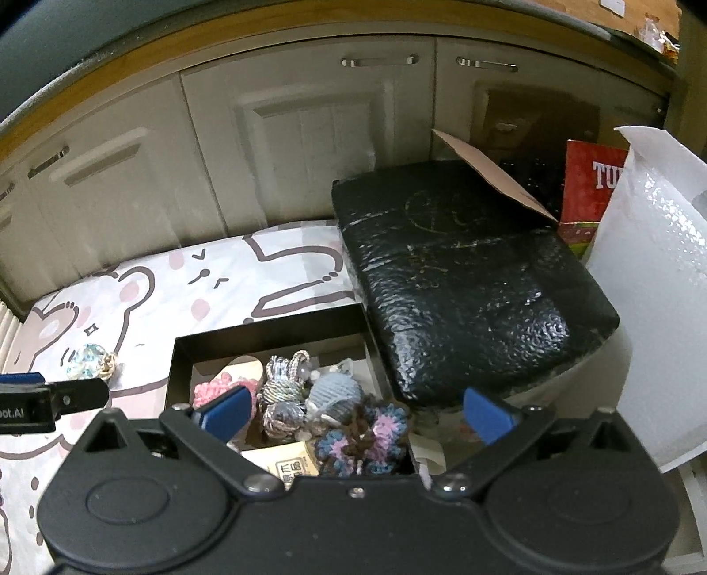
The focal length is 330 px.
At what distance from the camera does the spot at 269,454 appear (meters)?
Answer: 0.243 meters
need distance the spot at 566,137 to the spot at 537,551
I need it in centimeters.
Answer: 64.6 centimeters
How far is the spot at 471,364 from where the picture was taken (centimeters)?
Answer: 25.5 centimeters
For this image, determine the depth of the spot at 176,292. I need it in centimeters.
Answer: 43.7 centimeters
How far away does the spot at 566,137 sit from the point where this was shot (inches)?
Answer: 17.8 inches
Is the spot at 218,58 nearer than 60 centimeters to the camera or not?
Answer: yes
